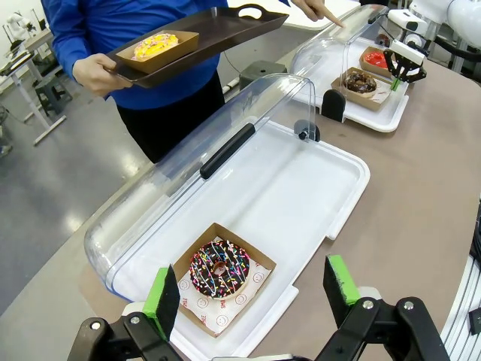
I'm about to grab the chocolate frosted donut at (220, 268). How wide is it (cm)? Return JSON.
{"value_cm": 9.1}
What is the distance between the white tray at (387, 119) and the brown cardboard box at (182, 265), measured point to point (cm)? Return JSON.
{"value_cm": 54.7}
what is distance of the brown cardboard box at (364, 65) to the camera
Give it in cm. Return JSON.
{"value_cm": 69.6}
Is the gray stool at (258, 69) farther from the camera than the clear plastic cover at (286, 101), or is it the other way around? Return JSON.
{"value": "gray stool"}
